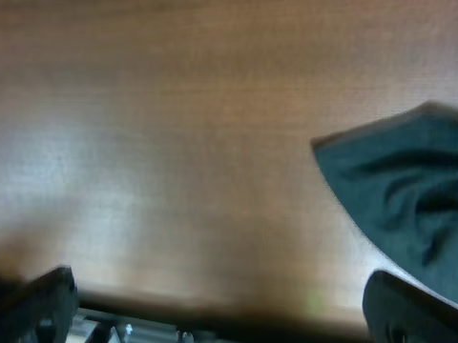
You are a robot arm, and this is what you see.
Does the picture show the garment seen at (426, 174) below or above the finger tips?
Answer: Above.
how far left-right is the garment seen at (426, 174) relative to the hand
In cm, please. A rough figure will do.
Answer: 14 centimeters right.
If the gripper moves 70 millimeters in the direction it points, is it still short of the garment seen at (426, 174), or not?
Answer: Yes.
